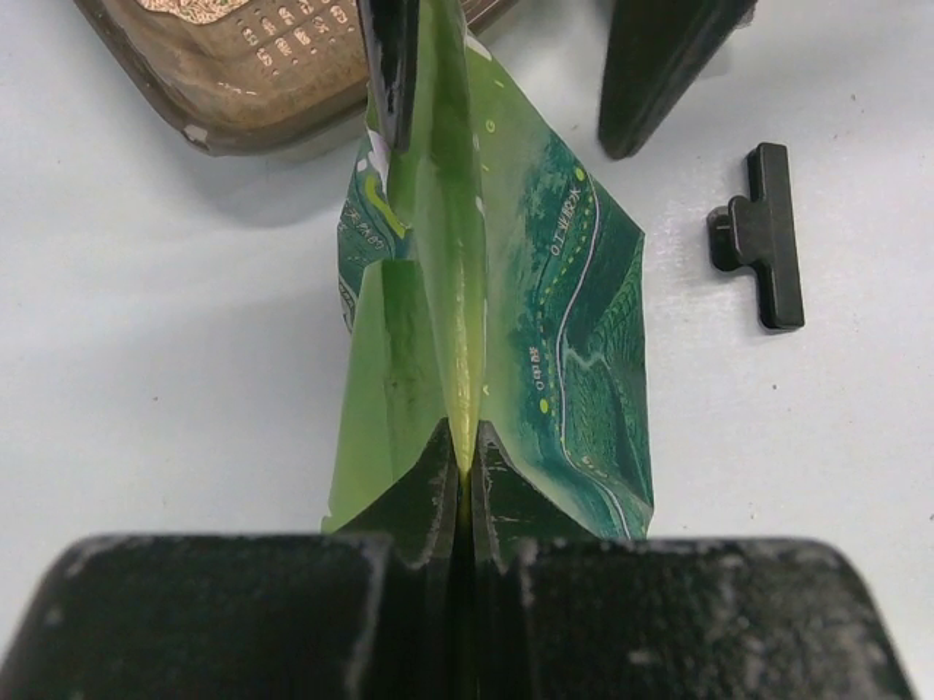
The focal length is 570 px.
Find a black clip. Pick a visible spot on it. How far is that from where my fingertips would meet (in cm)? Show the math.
Where the fingertips would meet: pixel (464, 422), depth ≈ 14.9 cm
Black clip: pixel (750, 229), depth ≈ 29.6 cm
Forward = object depth - fingertip depth = 29.6 - 14.9 = 14.7 cm
Right of the fingertips ≈ 14.8 cm
Down from the fingertips ≈ -8.3 cm
Straight-line distance = sqrt(forward^2 + right^2 + down^2) = sqrt(14.7^2 + 14.8^2 + (-8.3)^2) = 22.5 cm
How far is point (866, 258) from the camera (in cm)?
30.6
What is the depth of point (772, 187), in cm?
30.4
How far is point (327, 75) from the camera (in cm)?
26.6
